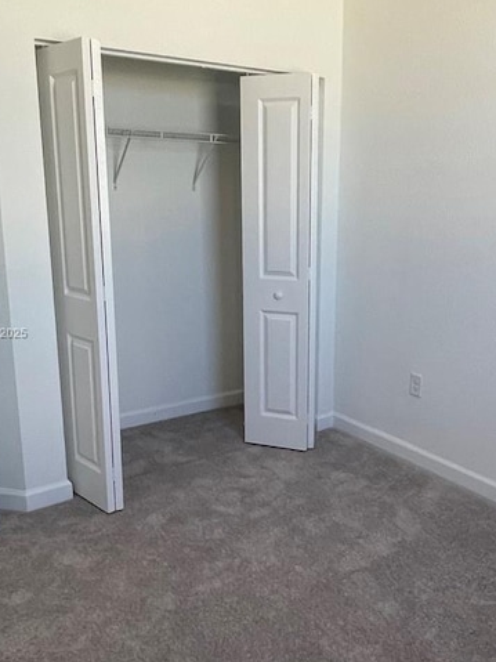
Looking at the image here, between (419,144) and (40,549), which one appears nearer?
(40,549)

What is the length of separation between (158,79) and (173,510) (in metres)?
2.58

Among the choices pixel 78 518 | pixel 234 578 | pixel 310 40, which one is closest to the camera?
pixel 234 578

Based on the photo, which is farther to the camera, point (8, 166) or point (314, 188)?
point (314, 188)

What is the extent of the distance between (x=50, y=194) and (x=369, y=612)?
2292mm

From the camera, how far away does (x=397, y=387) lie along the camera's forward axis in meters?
3.67

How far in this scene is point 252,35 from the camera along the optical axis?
3436 mm

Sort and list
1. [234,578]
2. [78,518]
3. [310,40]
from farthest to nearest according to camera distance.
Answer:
1. [310,40]
2. [78,518]
3. [234,578]

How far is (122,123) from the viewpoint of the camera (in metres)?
3.94

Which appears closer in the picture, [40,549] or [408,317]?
[40,549]

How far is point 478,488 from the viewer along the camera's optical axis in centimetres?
321

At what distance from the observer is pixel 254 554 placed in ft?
8.98

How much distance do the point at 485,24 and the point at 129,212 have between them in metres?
2.27

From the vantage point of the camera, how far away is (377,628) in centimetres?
226

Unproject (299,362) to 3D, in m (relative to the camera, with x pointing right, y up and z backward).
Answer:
(0.30, -0.18, -3.72)

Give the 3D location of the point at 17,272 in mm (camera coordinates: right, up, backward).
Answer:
(-1035, 262, -2961)

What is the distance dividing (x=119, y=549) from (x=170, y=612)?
515mm

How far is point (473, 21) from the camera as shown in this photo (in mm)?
2955

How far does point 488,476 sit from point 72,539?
202 cm

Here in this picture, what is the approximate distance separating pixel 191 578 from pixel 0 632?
0.70 metres

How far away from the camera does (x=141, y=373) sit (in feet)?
14.0

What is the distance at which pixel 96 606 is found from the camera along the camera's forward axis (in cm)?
243

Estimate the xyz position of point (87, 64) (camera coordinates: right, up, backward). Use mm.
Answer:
(-650, 1091, -2670)
